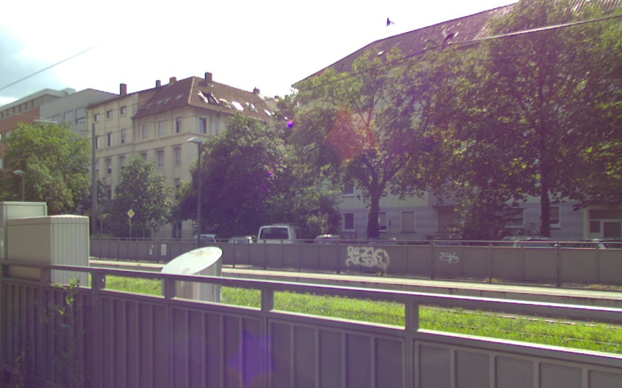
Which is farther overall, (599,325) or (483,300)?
(483,300)

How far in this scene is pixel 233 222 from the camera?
3747 cm

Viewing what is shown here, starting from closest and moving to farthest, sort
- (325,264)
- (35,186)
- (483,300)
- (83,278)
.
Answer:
(83,278) → (483,300) → (325,264) → (35,186)

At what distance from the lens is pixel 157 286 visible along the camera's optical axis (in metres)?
14.3

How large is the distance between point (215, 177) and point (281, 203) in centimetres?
469

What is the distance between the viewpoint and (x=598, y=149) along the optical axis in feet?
72.8

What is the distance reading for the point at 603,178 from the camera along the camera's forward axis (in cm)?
2246

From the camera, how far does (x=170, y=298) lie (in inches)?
457

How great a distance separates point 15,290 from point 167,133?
59247mm

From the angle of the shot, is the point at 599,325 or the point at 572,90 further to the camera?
the point at 572,90

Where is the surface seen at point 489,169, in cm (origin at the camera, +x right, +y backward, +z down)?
(722, -2339, -95)

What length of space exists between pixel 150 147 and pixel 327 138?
39.8 meters

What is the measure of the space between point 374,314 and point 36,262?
22.7 ft

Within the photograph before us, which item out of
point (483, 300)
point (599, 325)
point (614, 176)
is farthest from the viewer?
point (614, 176)

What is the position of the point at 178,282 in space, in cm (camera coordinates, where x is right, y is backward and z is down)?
(-410, -1619, 266)

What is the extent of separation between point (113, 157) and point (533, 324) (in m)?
64.5

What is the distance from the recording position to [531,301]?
10.4 m

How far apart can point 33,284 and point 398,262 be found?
11939mm

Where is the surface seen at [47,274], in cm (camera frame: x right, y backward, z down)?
(-187, -360, 55)

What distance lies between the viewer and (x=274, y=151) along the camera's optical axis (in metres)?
34.1

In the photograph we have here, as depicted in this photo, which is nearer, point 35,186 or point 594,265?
point 594,265

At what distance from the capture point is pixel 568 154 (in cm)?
2651

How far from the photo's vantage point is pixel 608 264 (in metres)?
11.9
